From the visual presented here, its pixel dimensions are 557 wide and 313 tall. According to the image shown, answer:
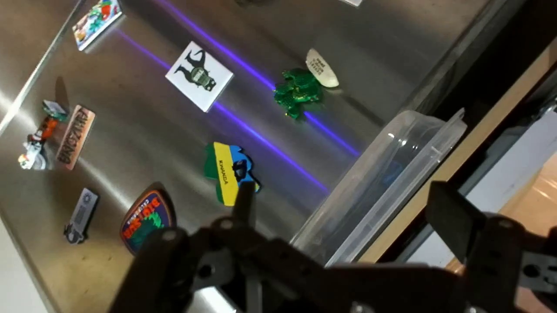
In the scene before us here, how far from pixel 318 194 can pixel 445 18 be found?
19.3 cm

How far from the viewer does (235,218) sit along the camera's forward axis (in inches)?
4.75

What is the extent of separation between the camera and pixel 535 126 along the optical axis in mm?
355

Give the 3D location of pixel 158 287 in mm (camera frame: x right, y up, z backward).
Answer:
(-33, -35, -85)

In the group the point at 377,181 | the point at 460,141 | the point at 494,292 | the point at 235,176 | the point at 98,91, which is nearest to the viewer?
the point at 494,292

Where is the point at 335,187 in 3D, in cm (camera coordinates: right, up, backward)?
(5.0, -2.8, -29.4)

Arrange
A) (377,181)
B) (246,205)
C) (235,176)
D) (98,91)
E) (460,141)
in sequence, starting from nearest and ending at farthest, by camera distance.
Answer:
(246,205) < (377,181) < (235,176) < (460,141) < (98,91)

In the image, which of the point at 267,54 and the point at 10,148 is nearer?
the point at 267,54

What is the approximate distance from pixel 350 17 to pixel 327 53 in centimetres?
4.0

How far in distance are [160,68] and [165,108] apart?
1.99 inches

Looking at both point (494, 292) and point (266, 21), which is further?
point (266, 21)

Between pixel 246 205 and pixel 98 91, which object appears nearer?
pixel 246 205

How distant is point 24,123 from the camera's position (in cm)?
47.5

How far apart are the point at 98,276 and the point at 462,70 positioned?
0.47 meters

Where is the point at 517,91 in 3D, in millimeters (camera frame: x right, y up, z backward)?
(253, 70, -342)

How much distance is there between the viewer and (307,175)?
30.7 cm

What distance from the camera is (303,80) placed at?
304 mm

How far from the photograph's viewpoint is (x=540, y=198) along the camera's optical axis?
2.061 feet

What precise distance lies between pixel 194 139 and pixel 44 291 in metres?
0.30

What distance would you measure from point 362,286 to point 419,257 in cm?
37.3

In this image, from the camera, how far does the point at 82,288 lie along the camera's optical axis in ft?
1.31

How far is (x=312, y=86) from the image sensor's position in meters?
0.30

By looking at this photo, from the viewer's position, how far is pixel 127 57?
16.05 inches
